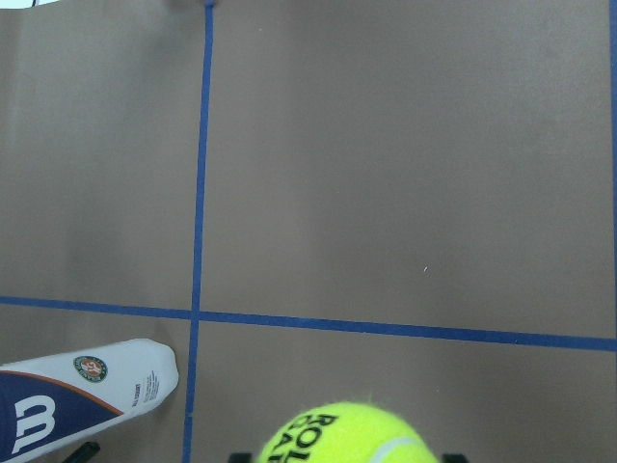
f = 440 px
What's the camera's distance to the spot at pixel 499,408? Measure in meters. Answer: 0.377 m, roughly.
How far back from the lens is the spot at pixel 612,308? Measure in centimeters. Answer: Maybe 35.8 cm.
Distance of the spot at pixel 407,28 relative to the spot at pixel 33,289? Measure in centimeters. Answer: Straight line: 53.4 cm.
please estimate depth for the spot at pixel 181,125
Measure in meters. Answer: Estimated at 0.510 m.
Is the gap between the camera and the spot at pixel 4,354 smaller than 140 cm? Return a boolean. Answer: True
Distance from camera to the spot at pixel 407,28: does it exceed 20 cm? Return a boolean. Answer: True
